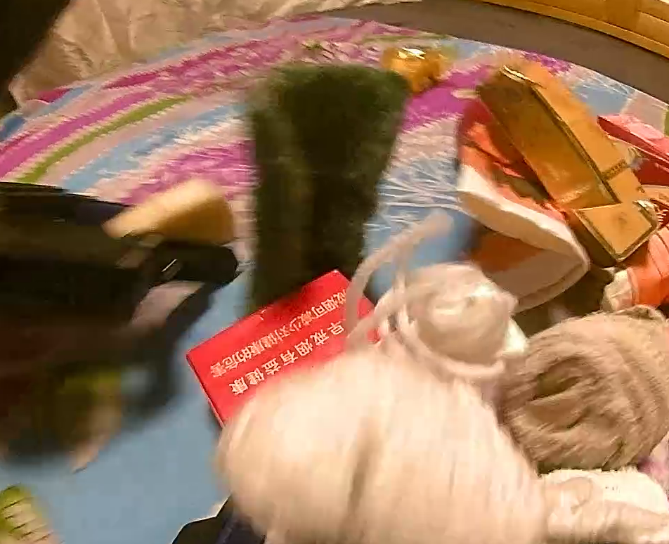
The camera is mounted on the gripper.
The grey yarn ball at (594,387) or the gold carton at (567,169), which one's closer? The grey yarn ball
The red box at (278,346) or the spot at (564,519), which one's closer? The spot at (564,519)
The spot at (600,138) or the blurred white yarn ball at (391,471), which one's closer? The blurred white yarn ball at (391,471)
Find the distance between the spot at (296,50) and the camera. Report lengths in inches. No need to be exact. 24 in
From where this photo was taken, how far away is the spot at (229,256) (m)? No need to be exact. 0.17 m
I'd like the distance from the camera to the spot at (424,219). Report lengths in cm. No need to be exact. 21 cm
